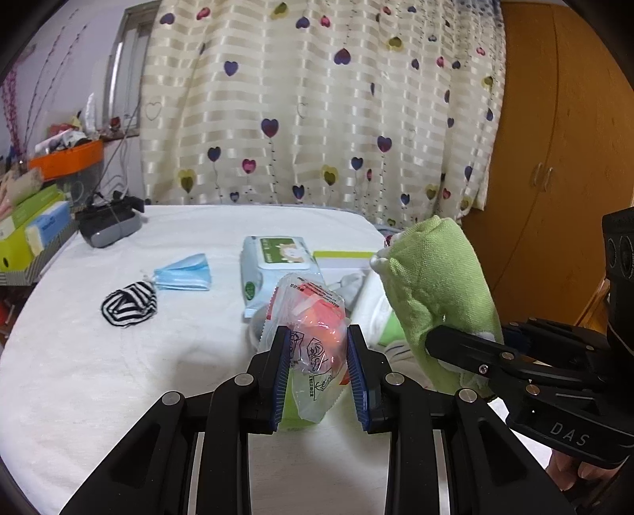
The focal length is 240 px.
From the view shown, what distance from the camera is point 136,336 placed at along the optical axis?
0.749 ft

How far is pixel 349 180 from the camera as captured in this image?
31.99 inches

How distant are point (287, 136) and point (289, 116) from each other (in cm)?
6.4

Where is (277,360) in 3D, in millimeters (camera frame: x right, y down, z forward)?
(-15, 36, 89)

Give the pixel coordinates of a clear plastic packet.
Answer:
(313, 329)

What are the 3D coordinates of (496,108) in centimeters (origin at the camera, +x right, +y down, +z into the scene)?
(75.4, -67.0, 64.0)

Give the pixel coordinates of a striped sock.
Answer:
[128,304]

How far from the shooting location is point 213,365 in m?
0.230

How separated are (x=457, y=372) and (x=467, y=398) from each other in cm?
5.8

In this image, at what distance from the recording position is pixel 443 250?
9.9 centimetres

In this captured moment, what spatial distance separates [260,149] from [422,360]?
75.4cm

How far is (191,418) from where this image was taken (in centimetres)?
6.0

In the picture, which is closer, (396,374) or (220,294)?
(396,374)

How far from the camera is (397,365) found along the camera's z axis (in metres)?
0.219

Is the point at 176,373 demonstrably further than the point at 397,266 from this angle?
Yes

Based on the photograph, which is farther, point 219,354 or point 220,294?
point 220,294

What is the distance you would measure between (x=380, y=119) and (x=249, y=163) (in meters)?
0.498

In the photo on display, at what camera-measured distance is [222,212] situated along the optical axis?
535 millimetres

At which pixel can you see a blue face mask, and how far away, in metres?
[184, 272], 0.303 metres

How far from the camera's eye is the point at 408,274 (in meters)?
0.111
